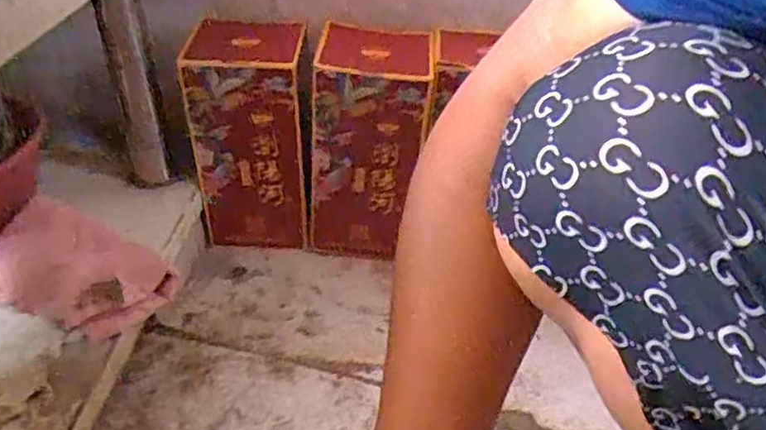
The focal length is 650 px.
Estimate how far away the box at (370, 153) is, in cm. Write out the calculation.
Opposite edges: (379, 29), (354, 256)
True size ≈ 29.4 cm
Size in the image = √((379 - 354)² + (256 - 29)²) = 228 px
Depth = focal length · true size / size in the image = 650 · 29.4 / 228 = 83.8 cm
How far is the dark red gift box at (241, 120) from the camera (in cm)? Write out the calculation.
Opposite edges: (241, 21), (243, 246)
True size ≈ 29.5 cm
Size in the image = √((243 - 241)² + (246 - 21)²) = 225 px
Depth = focal length · true size / size in the image = 650 · 29.5 / 225 = 85.2 cm
